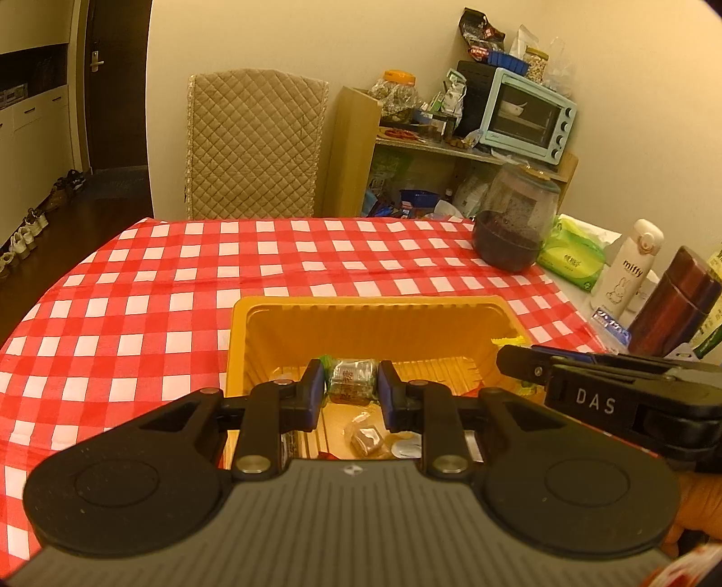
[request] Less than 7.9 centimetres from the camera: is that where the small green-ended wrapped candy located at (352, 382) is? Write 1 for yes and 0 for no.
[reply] 0
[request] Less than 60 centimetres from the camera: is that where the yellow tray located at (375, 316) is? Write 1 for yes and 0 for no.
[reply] 1
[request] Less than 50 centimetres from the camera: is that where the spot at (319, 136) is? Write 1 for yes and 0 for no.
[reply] 0
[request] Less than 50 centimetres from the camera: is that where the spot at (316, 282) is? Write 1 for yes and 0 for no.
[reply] 1
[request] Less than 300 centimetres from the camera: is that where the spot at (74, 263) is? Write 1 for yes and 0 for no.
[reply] 1
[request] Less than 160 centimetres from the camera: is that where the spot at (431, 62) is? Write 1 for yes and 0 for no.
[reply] 1
